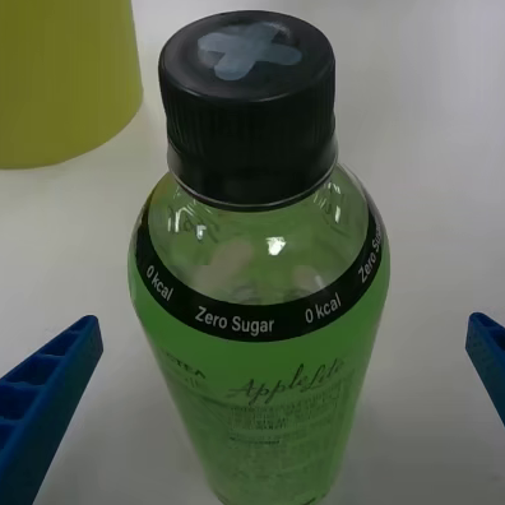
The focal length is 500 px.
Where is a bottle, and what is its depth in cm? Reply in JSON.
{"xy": [263, 290], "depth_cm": 9.6}
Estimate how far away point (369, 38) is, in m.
0.49
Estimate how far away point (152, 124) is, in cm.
39.8
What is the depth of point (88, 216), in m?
0.33
